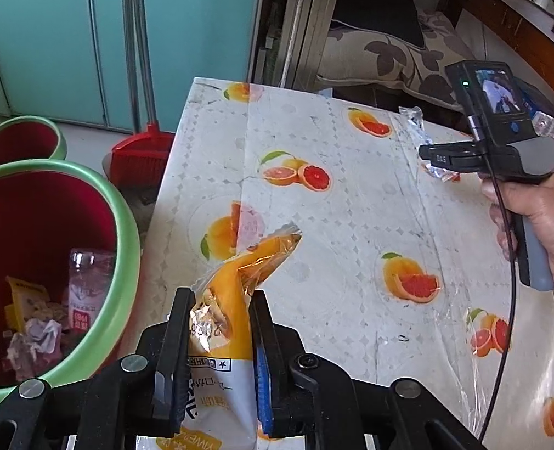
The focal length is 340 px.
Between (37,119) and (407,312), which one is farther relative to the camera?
(37,119)

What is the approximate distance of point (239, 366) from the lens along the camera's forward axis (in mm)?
87

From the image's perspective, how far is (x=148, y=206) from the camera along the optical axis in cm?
83.8

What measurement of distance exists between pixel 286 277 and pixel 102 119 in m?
0.904

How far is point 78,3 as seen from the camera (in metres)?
0.606

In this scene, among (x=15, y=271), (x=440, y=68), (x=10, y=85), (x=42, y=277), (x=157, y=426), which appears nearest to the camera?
(x=157, y=426)

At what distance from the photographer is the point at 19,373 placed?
0.242m

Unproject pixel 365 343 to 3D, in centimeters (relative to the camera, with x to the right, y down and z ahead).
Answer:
(8.2, 10.4, 28.2)

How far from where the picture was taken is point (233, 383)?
0.086 meters

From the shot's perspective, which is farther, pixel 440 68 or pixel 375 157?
pixel 440 68

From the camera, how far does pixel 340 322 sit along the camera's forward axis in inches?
11.37

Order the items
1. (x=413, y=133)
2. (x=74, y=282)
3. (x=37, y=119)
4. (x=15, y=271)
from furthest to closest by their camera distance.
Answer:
(x=37, y=119) → (x=413, y=133) → (x=15, y=271) → (x=74, y=282)

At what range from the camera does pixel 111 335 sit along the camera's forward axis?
20.9 cm

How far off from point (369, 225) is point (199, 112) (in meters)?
0.255

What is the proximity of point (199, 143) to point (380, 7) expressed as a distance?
77.1cm

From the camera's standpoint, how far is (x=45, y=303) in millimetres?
346

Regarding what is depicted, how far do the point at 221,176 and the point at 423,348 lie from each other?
0.274 metres

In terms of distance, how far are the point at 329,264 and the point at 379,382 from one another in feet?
0.399

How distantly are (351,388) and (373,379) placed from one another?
0.223 metres

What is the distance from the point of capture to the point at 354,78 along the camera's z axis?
0.691m

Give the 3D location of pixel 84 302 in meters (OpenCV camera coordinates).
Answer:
(-0.193, 0.083, 0.297)

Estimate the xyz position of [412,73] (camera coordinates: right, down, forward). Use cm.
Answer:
(32.6, -33.9, 68.1)

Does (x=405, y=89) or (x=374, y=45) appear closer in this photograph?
(x=374, y=45)
